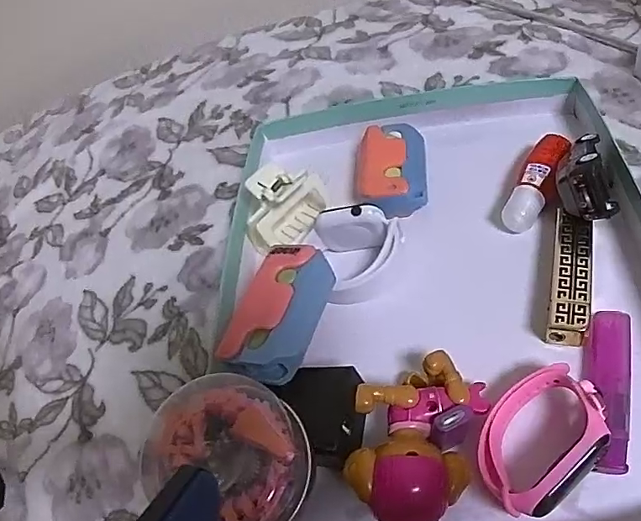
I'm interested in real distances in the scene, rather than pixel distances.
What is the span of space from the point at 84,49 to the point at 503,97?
538 mm

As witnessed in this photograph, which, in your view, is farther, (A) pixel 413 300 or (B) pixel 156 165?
(B) pixel 156 165

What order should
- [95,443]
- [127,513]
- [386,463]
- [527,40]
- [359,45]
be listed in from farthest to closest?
[359,45] > [527,40] > [95,443] > [127,513] > [386,463]

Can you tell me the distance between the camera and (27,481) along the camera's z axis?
27.9 centimetres

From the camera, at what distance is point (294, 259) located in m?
0.26

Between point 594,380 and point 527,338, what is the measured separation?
41 millimetres

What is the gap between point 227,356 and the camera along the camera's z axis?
22.7cm

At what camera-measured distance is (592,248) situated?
0.26 m

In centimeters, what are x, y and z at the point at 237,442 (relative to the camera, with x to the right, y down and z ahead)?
(-3.4, 6.8, 18.9)

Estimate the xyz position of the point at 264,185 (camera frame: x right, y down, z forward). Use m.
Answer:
(-0.034, -0.044, 0.300)

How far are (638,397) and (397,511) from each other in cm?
12.6

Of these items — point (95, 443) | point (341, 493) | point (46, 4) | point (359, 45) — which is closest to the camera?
point (341, 493)

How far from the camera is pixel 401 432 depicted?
0.20 m

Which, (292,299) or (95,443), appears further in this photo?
(95,443)

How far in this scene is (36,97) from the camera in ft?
2.10

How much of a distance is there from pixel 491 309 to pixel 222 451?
15.1 centimetres

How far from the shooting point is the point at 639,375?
8.16 inches

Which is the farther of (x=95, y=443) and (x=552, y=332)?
(x=95, y=443)

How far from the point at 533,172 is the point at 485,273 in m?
0.07

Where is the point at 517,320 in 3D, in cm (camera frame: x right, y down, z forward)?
(9.8, 3.0, 24.6)

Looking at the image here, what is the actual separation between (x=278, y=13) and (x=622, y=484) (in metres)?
0.57

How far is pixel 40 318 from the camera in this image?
0.37 metres

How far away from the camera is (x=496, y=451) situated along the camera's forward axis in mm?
198
